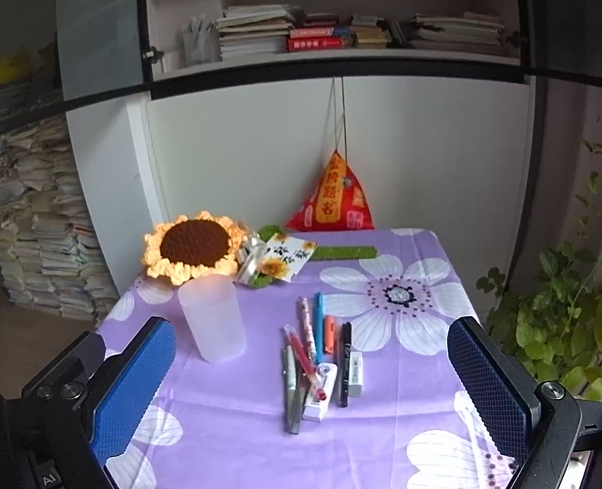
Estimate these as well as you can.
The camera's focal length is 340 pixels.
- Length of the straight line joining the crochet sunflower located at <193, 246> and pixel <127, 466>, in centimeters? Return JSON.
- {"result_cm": 37.7}
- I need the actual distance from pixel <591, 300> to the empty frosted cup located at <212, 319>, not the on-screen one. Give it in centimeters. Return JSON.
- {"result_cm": 68.1}
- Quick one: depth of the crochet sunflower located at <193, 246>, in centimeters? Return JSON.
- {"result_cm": 56.1}
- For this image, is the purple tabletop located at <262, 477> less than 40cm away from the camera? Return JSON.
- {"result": true}
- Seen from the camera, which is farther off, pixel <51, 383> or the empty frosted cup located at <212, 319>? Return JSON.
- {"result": "empty frosted cup located at <212, 319>"}
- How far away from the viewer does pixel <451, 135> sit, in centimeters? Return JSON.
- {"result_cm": 77.5}
